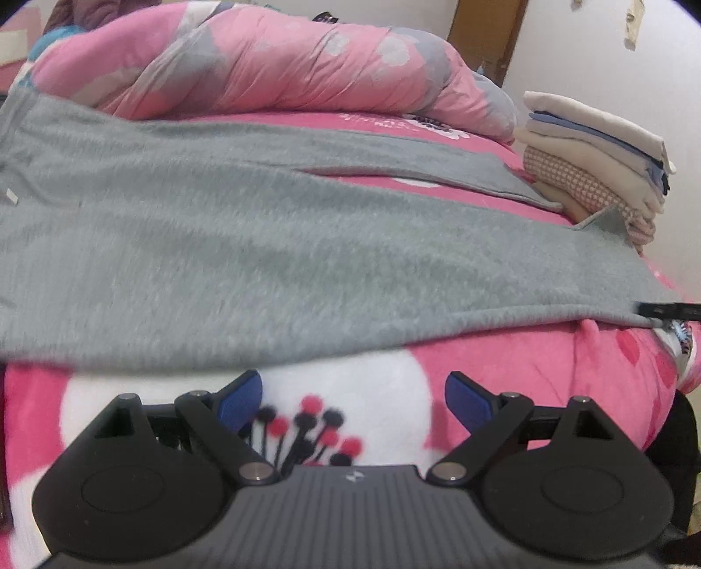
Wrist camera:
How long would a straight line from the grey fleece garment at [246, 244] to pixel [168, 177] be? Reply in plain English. Taking depth into account, the grey fleece garment at [246, 244] and pixel [168, 177] are 124 millimetres apart.
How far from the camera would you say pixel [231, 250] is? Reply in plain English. Pixel [231, 250] sits 205 millimetres from the camera.
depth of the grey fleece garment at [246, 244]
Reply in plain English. The grey fleece garment at [246, 244] appears at a camera distance of 208 millimetres.
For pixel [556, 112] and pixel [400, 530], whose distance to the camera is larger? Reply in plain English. Between pixel [556, 112] and pixel [400, 530], the one lying at greater depth is pixel [556, 112].
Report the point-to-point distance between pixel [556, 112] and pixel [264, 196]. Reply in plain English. As the crow flies, pixel [556, 112] to pixel [264, 196] is 580 millimetres.
